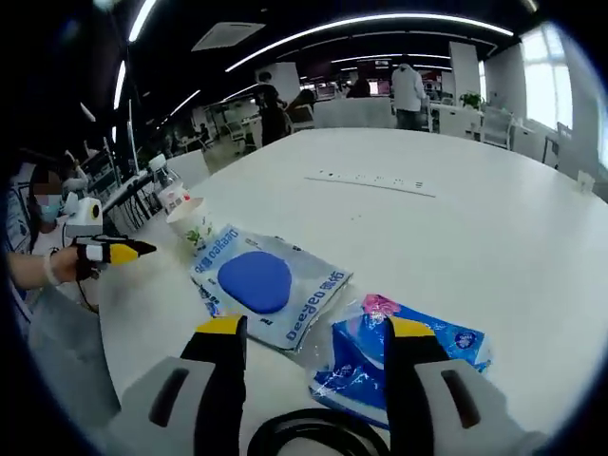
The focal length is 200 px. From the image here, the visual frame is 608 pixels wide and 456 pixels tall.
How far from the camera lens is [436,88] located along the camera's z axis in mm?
2783

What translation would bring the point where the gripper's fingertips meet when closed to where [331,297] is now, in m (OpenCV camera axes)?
(0.006, 0.007, 0.053)

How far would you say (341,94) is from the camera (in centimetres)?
287.9

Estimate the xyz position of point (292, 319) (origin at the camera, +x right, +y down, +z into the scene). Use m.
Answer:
(-0.019, 0.082, 0.172)

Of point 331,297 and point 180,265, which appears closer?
point 331,297

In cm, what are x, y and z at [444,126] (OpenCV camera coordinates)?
(179.1, -143.0, 203.6)

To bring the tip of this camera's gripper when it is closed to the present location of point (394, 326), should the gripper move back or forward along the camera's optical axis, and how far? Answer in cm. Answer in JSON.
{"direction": "back", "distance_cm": 4.4}

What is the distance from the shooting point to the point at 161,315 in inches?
8.09

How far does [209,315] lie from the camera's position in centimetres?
20.3

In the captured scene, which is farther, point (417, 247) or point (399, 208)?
point (399, 208)

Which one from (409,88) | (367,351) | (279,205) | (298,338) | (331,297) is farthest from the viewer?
(409,88)

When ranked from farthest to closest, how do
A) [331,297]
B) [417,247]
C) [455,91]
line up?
[455,91] → [417,247] → [331,297]

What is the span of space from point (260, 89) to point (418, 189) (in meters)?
3.552

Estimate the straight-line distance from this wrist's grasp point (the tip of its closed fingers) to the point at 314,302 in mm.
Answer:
51

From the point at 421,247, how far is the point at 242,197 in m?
0.388

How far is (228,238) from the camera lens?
11.50 inches

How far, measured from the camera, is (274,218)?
0.345 metres

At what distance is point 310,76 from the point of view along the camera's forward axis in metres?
2.919

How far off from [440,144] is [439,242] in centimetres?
52.6

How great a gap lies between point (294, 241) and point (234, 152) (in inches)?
177.58

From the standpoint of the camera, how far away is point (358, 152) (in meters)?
0.555

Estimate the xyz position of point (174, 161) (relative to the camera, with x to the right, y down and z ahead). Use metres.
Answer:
(-1.389, -0.704, 1.566)

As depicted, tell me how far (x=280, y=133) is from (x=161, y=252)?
3.328 meters

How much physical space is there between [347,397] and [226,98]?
18.515 feet

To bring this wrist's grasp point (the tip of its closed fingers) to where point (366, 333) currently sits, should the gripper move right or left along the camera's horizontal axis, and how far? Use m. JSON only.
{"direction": "right", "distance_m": 0.035}

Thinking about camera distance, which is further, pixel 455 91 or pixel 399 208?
pixel 455 91

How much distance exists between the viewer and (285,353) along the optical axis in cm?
15.9
